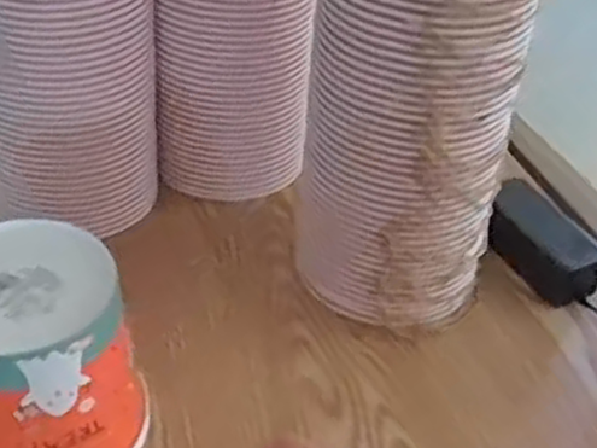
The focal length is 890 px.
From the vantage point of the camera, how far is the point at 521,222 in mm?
803

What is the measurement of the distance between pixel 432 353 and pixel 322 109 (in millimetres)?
226

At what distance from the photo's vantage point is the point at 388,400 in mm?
721

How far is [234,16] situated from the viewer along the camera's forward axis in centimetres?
79.8

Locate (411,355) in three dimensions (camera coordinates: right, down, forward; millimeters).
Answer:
(95, 110, 751)

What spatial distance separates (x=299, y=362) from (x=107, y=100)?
0.280 m

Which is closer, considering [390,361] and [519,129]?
[390,361]

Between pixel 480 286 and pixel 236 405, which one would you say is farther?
pixel 480 286

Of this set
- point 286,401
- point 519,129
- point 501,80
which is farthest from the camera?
point 519,129

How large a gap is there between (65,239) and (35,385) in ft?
0.375

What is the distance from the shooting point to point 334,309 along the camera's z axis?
2.538 feet

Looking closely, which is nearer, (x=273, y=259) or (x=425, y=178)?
(x=425, y=178)

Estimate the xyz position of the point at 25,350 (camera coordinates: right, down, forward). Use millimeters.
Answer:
(-167, 77, 545)

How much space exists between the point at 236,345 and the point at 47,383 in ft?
0.716

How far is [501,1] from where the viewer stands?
22.79 inches

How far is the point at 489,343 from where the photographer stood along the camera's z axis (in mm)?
779

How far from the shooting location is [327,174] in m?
0.747

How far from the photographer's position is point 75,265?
0.604 m

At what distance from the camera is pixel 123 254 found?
2.663ft

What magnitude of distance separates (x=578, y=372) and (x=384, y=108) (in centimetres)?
28.7

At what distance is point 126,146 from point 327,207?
7.56 inches

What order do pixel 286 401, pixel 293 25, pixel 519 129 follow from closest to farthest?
pixel 286 401 < pixel 293 25 < pixel 519 129

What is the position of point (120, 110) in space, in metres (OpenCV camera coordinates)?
(-0.158, -0.100, 0.778)
